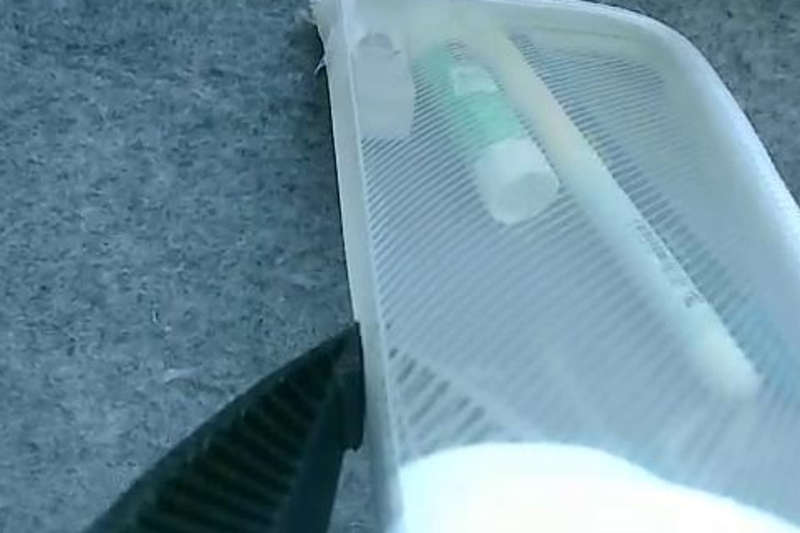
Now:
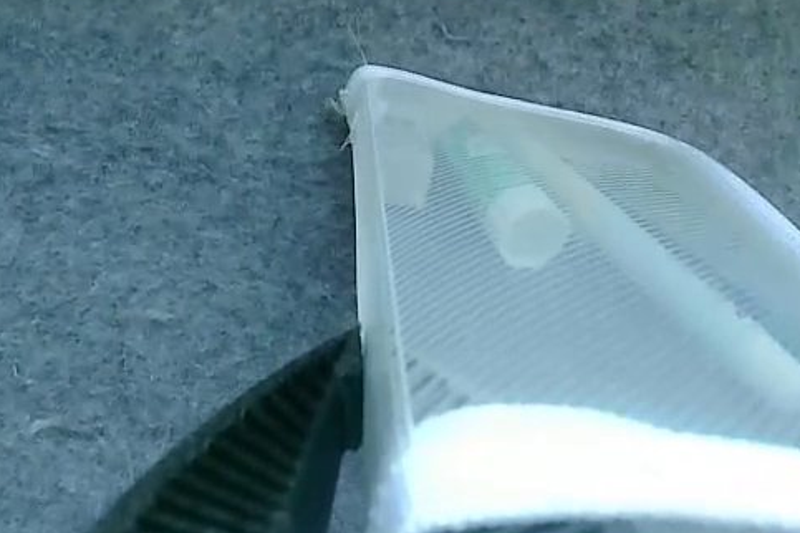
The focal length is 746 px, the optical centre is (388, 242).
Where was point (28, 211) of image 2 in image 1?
[184, 155]
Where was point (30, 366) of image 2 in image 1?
[169, 314]
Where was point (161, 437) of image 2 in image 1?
hidden
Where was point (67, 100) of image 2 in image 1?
[234, 44]
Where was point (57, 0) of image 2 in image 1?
out of view
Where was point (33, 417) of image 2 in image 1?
[167, 365]
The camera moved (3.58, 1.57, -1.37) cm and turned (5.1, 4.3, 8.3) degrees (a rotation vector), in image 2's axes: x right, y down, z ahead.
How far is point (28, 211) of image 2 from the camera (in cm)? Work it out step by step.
Match in image 1: (184, 155)
Lens distortion: small
With the camera's turn undone = (184, 155) rotated by (-5.1, -4.3, -8.3) degrees = (118, 255)
Disparity in x = 118 - 28 = 90 px
Pixels from centre = 118 - 388 = -270 px
Depth = (focal length · move right - pixels from centre · move ahead) / disparity = (746 · 3.58 - (-270) · (-1.37)) / 90 = (2670.68 - 369.9) / 90 = 2300.78 / 90 = 25.6 cm
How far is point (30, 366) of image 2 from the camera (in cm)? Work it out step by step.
Match in image 1: (169, 314)
Lens distortion: small
With the camera's turn undone = (169, 314) rotated by (-5.1, -4.3, -8.3) degrees = (121, 421)
Disparity in x = 121 - 30 = 91 px
Pixels from centre = 121 - 388 = -267 px
Depth = (focal length · move right - pixels from centre · move ahead) / disparity = (746 · 3.58 - (-267) · (-1.37)) / 91 = (2670.68 - 365.79) / 91 = 2304.89 / 91 = 25.3 cm
